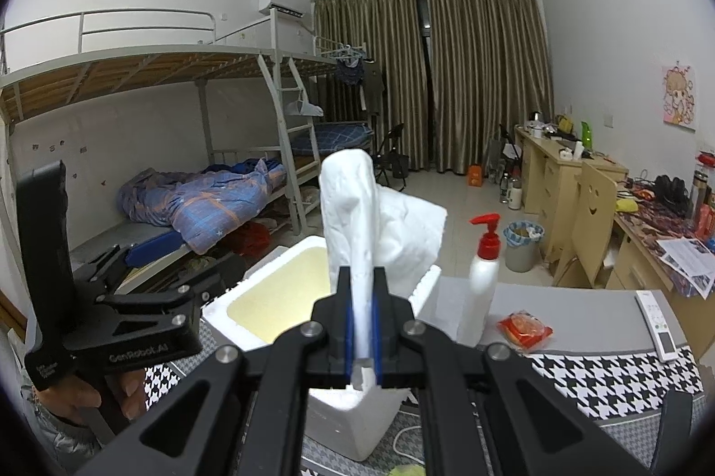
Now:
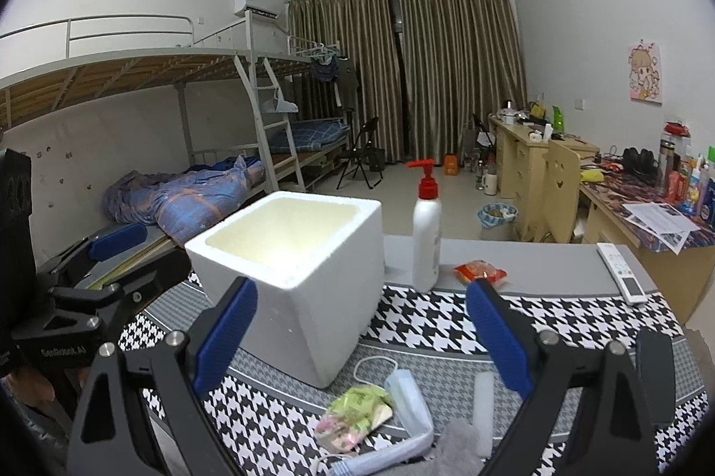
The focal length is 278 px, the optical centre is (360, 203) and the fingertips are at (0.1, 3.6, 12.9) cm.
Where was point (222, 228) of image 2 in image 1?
[248, 290]
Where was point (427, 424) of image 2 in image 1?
out of view
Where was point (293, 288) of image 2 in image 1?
[350, 408]
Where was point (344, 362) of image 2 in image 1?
[384, 433]
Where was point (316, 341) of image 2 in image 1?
[361, 428]
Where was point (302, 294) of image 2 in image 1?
[358, 409]
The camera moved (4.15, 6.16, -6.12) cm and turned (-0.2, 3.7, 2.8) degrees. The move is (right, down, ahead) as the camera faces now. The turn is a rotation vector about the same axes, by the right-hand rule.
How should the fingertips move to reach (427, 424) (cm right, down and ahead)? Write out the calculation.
Match in image 1: out of view, so can't triangulate
Depth ≈ 17.3 cm
Right of the camera ≈ 5.6 cm
Down from the camera ≈ 18.7 cm
Offset = (right, down, depth) - fingertips = (5.6, 18.7, 17.3) - (0.1, 3.6, 12.9) = (5.5, 15.1, 4.4) cm
Between the fingers? no
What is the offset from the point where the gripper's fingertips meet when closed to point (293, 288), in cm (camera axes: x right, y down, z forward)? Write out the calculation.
Match in image 1: (350, 408)
Lens distortion: too large to triangulate
Depth ≈ 19.6 cm
Right of the camera ≈ -5.0 cm
Down from the camera ≈ 6.3 cm
Offset = (right, down, depth) - fingertips = (-5.0, 6.3, 19.6) - (0.1, 3.6, 12.9) = (-5.1, 2.7, 6.7) cm
Between the fingers? no
